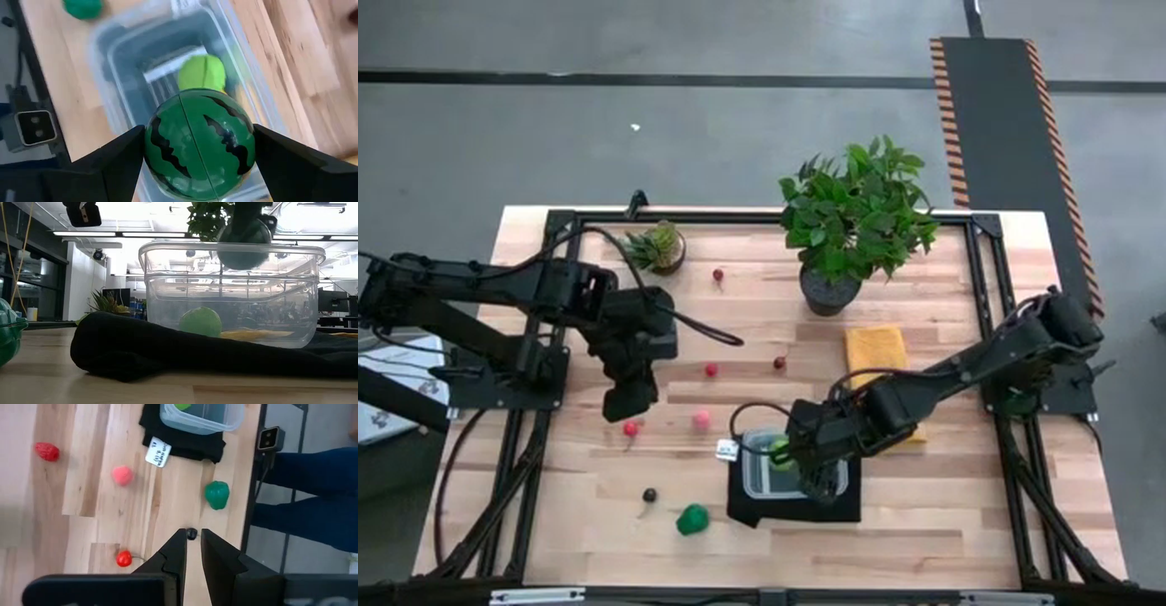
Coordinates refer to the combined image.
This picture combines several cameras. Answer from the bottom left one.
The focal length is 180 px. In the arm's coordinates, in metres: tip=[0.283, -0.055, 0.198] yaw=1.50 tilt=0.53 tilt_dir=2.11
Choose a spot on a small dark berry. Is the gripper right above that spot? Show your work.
Small dark berry: pixel (192, 534)
Going straight down, the gripper lands at: (130, 512)
Error right in the image ≈ 0.113 m
Error up in the image ≈ -0.046 m
Image right, in the arm's axes = (cos(yaw), sin(yaw)) = (cos(1.50), sin(1.50)) = (0.071, 0.997)
Image up, in the arm's axes = (-sin(yaw), cos(yaw)) = (-0.997, 0.071)
Move = error right × image right + error up × image up = 0.113 × (0.071, 0.997) + (-0.046) × (-0.997, 0.071) = (0.054, 0.109) m
Target = tip + move = (0.283, -0.055) + (0.054, 0.109) = (0.337, 0.054) m
Distance to move = √(0.054² + 0.109²) = 0.122 m
Lined up (within 0.02 m)? 0.122 ≥ 0.02, so no
